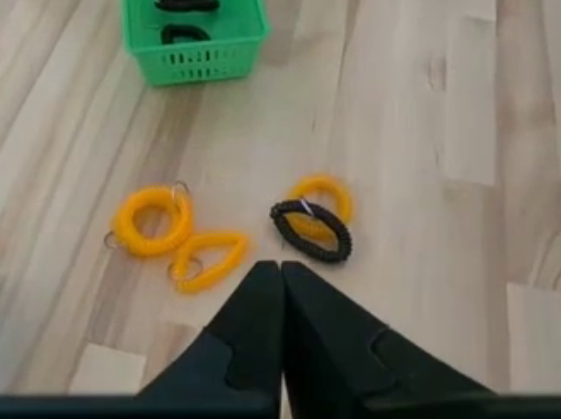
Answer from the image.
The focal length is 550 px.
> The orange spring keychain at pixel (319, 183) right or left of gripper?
right
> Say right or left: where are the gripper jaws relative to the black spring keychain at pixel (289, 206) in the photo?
left
